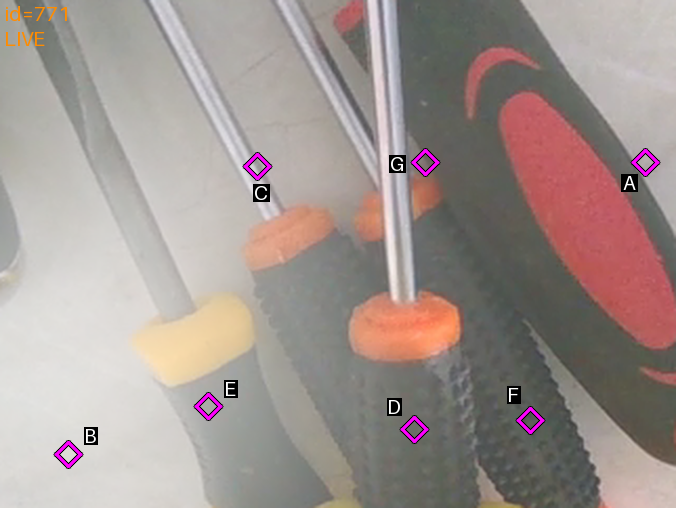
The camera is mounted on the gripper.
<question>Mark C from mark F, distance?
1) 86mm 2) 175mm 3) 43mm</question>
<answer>3</answer>
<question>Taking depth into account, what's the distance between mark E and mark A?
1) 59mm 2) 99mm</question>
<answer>1</answer>
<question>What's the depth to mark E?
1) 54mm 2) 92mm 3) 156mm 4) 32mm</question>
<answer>2</answer>
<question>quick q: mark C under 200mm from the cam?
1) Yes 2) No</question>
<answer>1</answer>
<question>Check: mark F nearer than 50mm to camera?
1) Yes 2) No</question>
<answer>2</answer>
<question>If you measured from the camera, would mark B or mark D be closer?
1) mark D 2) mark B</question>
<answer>1</answer>
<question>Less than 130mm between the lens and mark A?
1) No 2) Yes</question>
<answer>2</answer>
